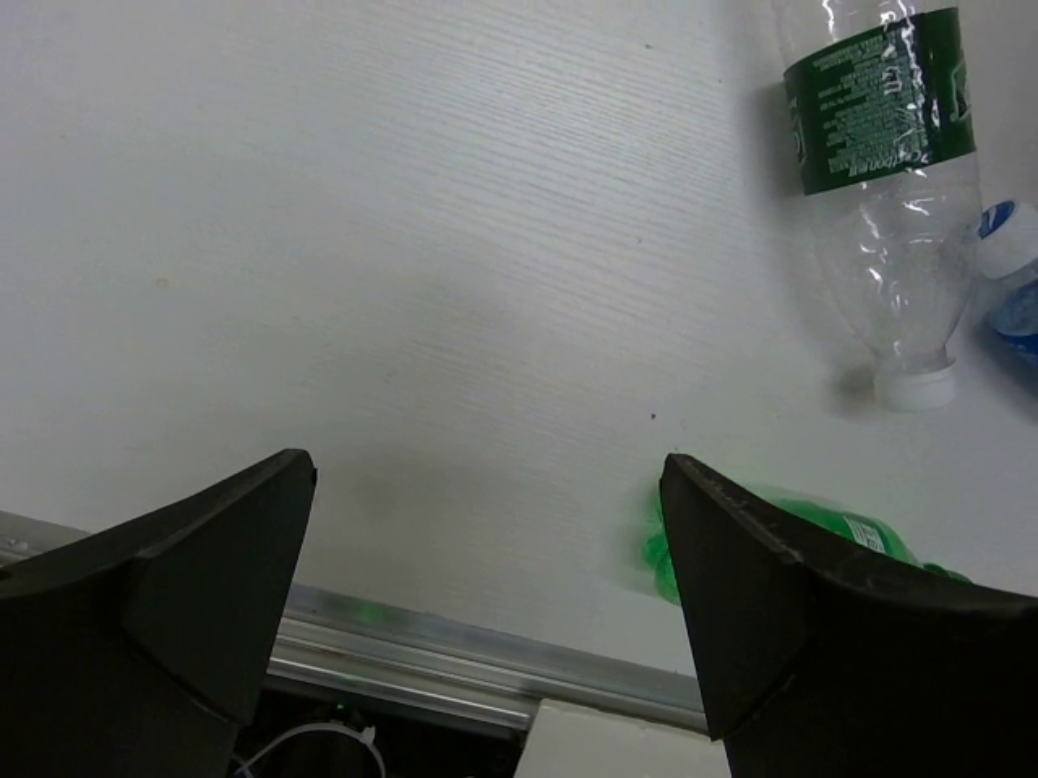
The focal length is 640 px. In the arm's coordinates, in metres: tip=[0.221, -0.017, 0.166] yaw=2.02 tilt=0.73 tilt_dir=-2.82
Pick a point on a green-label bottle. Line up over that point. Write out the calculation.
Green-label bottle: pixel (884, 146)
Going straight down, the gripper lands at: (461, 376)
Error right in the picture: about 0.161 m
Error up in the picture: about 0.097 m
Picture right, in the arm's axes = (cos(yaw), sin(yaw)) = (cos(2.02), sin(2.02)) = (-0.434, 0.901)
Picture up, in the arm's axes = (-sin(yaw), cos(yaw)) = (-0.901, -0.434)
Move = error right * picture right + error up * picture up = 0.161 * (-0.434, 0.901) + 0.097 * (-0.901, -0.434) = (-0.157, 0.103) m
Goal = tip + move = (0.221, -0.017) + (-0.157, 0.103) = (0.064, 0.086) m
Length of the move = sqrt((-0.157)^2 + 0.103^2) = 0.188 m
Lined up to begin with (within 0.02 m)? 0.188 >= 0.02, so no
